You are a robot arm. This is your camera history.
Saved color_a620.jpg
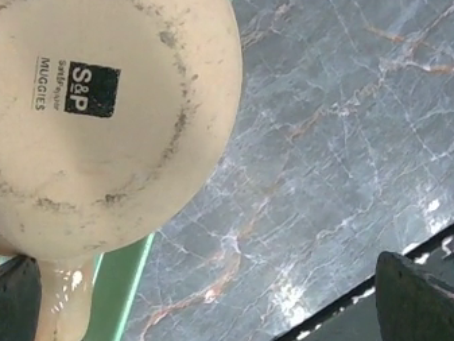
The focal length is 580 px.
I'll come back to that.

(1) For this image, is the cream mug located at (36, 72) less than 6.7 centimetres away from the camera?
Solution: No.
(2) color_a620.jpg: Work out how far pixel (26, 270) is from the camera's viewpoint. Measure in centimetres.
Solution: Maybe 13.3 centimetres.
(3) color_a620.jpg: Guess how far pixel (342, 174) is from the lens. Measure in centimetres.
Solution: About 26.9 centimetres.
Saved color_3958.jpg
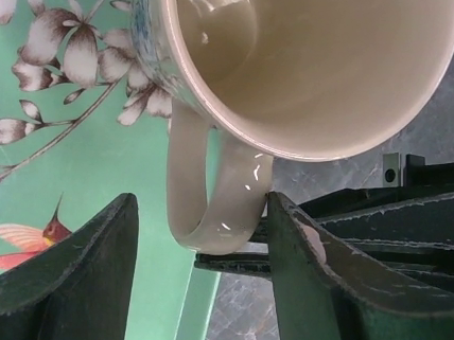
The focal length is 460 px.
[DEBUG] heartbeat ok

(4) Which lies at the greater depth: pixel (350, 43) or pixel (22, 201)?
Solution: Probably pixel (22, 201).
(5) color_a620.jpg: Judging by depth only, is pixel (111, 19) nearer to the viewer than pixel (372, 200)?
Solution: Yes.
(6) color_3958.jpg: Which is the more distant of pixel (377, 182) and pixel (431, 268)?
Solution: Pixel (377, 182) is deeper.
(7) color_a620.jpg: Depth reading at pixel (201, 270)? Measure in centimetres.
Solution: Around 25.5 centimetres.
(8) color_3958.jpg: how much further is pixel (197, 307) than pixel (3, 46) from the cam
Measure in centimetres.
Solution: That's about 6.7 centimetres.
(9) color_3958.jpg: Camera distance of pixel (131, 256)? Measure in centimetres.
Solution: Estimated at 13.6 centimetres.
